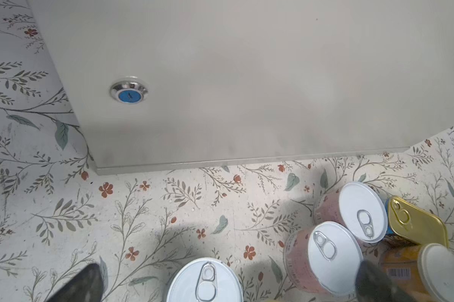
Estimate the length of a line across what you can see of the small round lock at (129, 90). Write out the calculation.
Actual size ≈ 2.6 cm
Edge pixels: (110, 90), (147, 90)
Size in pixels = 147 - 110 = 37 px
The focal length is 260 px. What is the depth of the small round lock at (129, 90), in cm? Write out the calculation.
Distance from the camera = focal length × actual size / size in pixels = 260 × 2.6 / 37 = 18.3 cm
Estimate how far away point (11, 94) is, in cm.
33.4
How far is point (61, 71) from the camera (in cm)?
16.1
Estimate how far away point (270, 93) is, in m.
0.229
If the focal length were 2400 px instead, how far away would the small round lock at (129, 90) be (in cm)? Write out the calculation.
Distance from the camera = focal length × actual size / size in pixels = 2400 × 2.6 / 37 = 168.6 cm
